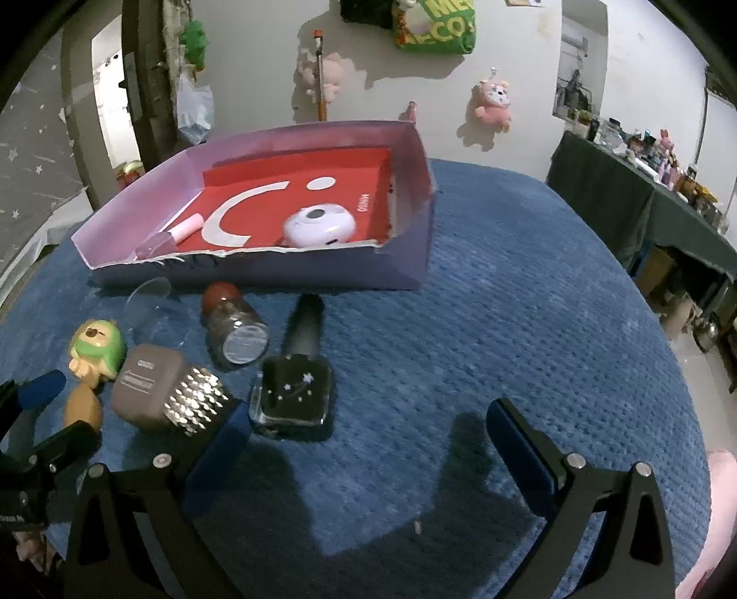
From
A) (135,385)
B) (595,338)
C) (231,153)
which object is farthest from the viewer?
(231,153)

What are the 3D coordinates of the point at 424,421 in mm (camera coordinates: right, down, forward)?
(24, 45, 118)

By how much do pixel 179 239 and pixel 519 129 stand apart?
143.3cm

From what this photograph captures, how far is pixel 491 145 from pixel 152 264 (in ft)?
4.646

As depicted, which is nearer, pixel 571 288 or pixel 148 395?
pixel 148 395

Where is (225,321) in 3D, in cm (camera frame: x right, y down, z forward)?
(-7.2, 0.1, 12.8)

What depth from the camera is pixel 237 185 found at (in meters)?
0.306

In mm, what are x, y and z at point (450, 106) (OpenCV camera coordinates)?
(360, -953, 955)

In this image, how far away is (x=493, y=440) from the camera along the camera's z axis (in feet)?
0.326

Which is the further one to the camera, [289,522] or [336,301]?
[336,301]

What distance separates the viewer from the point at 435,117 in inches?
39.72

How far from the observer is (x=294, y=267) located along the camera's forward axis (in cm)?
15.6

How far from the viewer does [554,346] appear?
14.2 centimetres

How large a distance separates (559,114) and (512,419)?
1.558 m

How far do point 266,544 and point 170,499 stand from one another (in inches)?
2.31

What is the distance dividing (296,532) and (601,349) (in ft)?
0.650

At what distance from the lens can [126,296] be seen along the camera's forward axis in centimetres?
18.1

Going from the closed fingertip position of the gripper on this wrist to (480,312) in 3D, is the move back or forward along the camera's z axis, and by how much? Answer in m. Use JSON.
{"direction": "forward", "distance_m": 0.032}

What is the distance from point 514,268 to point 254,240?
0.685 feet

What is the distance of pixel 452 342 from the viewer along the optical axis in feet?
0.482

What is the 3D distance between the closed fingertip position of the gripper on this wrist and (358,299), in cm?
6.4

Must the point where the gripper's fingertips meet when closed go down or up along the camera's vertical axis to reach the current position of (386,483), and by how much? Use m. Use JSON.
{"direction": "down", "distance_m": 0.029}

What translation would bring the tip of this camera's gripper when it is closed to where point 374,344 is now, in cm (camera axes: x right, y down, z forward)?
(0.2, -2.3, 1.8)

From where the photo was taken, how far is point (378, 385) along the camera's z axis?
0.131 meters

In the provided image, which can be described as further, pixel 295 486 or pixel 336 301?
pixel 336 301

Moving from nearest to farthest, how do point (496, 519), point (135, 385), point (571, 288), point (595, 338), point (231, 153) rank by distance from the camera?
point (496, 519) → point (135, 385) → point (595, 338) → point (571, 288) → point (231, 153)

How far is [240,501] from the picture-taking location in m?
0.093
